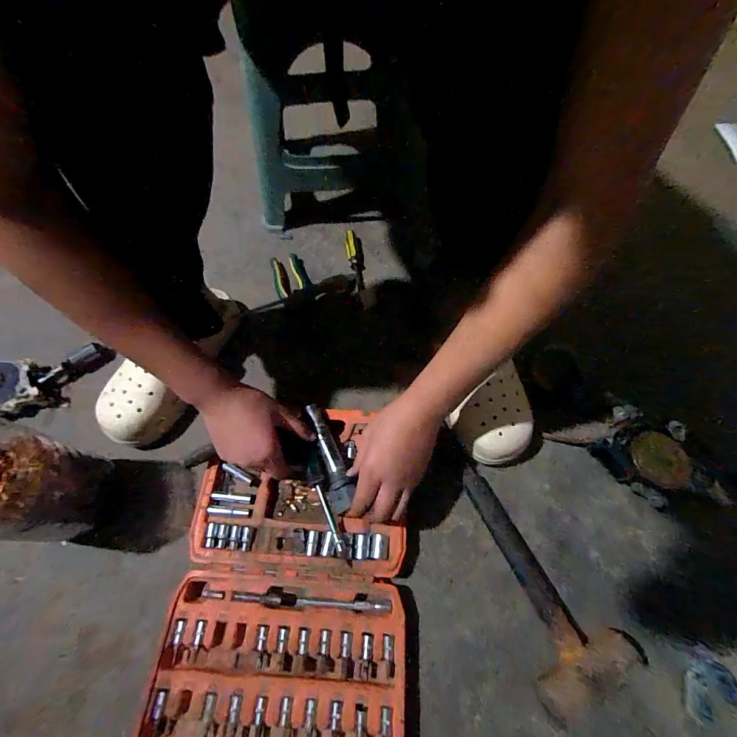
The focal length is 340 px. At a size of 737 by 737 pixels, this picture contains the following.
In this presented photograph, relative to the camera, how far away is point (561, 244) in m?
0.25

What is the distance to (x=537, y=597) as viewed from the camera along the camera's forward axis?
38.3 centimetres

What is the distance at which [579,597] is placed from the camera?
0.39 meters

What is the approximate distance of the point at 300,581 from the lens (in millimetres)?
379

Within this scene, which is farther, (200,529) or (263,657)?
(200,529)

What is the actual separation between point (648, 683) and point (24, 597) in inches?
27.19

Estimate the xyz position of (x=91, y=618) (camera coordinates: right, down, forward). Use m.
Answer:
(-0.315, 0.285, 0.391)

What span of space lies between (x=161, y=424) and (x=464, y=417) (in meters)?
0.40

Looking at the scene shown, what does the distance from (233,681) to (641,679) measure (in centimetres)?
41.3

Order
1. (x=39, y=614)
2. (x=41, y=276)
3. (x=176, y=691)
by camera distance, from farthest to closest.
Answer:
1. (x=39, y=614)
2. (x=176, y=691)
3. (x=41, y=276)

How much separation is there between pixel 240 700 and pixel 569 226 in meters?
0.51

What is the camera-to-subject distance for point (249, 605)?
36.9 centimetres

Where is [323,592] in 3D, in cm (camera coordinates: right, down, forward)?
(-5.0, 24.5, 37.6)

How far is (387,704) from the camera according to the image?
33.5cm

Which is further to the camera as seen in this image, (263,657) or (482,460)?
(482,460)

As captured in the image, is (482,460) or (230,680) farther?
(482,460)

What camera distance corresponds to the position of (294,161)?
0.57 metres

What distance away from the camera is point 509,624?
0.38m

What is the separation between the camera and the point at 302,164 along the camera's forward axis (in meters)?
0.58

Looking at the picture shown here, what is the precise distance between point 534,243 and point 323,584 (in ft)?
1.29

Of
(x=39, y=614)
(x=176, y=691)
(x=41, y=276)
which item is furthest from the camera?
(x=39, y=614)

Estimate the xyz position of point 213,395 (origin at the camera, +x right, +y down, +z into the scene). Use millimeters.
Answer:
(-164, 29, 363)

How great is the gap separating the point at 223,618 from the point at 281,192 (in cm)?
61.9
